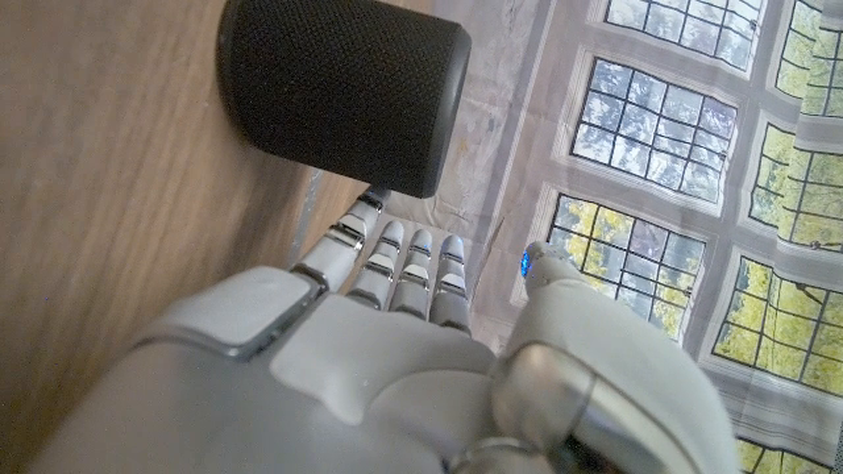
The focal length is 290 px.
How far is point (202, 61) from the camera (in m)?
0.114
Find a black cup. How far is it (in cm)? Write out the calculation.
Pixel: (345, 86)
Edges: (216, 52), (454, 114)
Span in the image = √((454 − 216)² + (114 − 52)²) = 246 px
Physical span ≈ 10.2 cm
Depth = focal length × physical span / span in the image = 290 × 10.2 / 246 = 12.0 cm
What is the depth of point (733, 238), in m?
0.498
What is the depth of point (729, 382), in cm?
49.8
